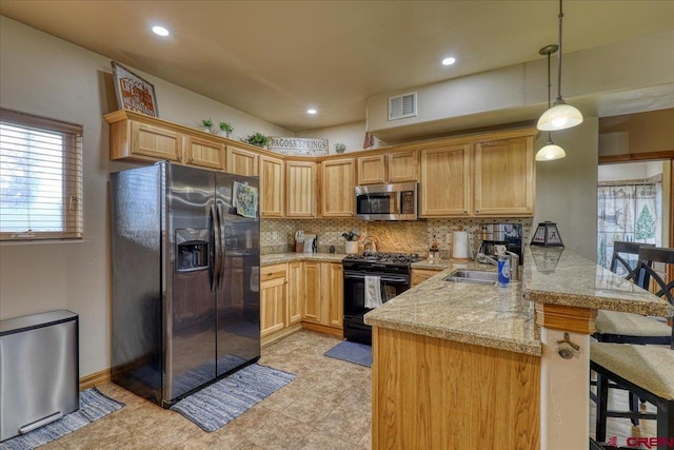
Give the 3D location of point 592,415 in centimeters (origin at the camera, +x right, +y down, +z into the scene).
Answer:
(180, 134, 219)

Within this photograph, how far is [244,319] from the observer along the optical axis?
2.98 m

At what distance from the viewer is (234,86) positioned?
10.8ft

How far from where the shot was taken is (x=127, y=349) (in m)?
2.61

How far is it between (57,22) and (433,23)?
8.97 ft

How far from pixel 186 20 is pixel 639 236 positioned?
23.6 ft

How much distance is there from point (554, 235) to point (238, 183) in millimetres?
3076

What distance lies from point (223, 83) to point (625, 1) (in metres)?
3.27

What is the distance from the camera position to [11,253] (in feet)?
7.34

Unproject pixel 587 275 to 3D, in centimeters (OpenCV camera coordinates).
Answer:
(105, 21, 131)

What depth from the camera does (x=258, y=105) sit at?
383cm

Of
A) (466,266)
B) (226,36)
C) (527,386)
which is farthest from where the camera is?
(466,266)

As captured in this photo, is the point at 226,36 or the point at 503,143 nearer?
the point at 226,36

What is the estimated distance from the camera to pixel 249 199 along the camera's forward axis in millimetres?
3025

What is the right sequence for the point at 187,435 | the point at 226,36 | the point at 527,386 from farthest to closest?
the point at 226,36 > the point at 187,435 > the point at 527,386

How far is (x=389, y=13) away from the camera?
215cm

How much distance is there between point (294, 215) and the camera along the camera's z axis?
13.9 feet

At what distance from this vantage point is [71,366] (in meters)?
2.30

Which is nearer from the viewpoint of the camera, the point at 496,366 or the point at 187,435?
the point at 496,366

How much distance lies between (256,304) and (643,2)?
3758 millimetres

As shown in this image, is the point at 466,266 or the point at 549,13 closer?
the point at 549,13

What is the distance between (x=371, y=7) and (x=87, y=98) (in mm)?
2418

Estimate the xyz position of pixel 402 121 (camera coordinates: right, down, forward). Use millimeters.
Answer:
(716, -1123, 3393)
